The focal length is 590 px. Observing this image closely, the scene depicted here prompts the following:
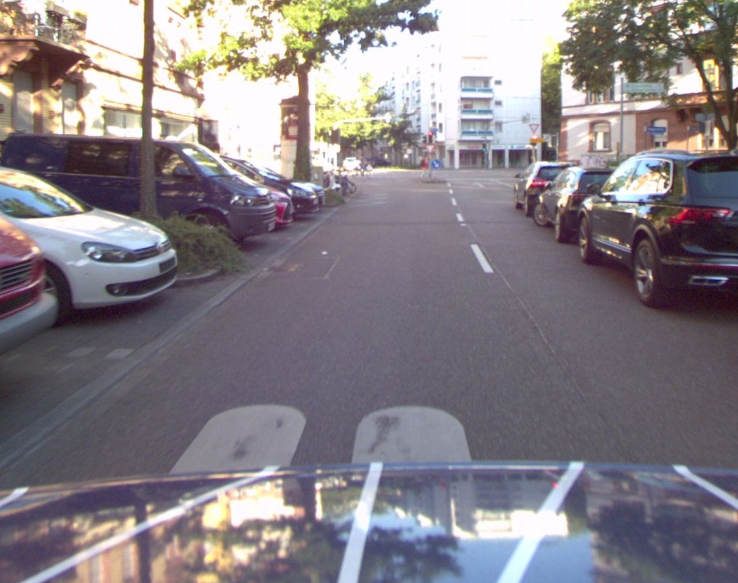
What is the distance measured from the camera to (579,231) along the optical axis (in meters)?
9.16

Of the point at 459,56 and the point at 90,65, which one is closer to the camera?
the point at 90,65

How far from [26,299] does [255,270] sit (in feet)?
18.0

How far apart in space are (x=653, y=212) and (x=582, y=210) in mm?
3011

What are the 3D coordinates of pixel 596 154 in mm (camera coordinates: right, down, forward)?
(18582, -11213, 46548)

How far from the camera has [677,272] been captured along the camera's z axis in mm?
5599

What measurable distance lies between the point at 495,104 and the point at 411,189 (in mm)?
49259

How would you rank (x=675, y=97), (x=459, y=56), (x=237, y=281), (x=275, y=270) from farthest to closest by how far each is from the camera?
(x=459, y=56), (x=675, y=97), (x=275, y=270), (x=237, y=281)

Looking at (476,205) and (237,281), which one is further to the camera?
(476,205)

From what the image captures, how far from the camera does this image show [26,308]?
12.9 ft

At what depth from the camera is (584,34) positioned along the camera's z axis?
30.4 meters

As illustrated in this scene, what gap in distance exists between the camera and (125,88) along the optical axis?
21093mm

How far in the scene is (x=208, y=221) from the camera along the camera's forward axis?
10.2m

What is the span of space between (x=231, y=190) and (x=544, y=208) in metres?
7.18

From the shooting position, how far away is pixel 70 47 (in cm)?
1619

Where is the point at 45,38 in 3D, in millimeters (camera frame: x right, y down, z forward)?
(-9541, -7457, 16406)

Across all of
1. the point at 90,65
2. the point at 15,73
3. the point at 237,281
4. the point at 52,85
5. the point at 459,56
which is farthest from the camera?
the point at 459,56

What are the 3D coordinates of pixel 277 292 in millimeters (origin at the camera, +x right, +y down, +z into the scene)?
(-1194, -48, 7956)

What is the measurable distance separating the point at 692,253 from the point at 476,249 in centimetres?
574

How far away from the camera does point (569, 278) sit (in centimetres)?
844

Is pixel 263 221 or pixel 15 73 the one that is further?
pixel 15 73

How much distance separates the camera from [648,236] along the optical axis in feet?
19.1

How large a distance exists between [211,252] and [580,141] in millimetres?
45598
